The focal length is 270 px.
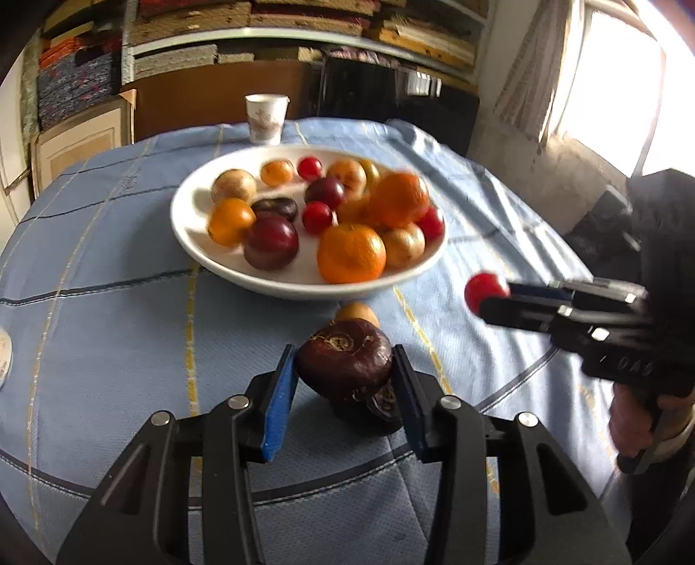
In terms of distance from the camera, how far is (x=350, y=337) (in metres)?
0.12

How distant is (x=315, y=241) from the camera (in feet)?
0.75

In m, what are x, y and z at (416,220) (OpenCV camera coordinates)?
(0.056, -0.051, 0.197)

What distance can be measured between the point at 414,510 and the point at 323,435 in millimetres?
69

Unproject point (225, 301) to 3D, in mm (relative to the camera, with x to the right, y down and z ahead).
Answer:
(-85, 11, 178)

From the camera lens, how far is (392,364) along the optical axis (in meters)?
0.12

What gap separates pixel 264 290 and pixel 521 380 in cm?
20.4

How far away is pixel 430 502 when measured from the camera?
107 millimetres

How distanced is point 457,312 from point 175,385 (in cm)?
21.6

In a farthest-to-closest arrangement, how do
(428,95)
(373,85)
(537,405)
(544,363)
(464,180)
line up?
1. (428,95)
2. (373,85)
3. (464,180)
4. (544,363)
5. (537,405)

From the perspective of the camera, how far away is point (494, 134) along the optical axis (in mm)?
1248

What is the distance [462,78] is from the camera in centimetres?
115.8

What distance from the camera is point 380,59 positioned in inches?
41.24

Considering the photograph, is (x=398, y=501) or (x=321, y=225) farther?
(x=321, y=225)

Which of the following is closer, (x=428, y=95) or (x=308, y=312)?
(x=308, y=312)

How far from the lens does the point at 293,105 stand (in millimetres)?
1026

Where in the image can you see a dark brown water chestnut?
(345, 359)

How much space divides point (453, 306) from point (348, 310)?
0.10m
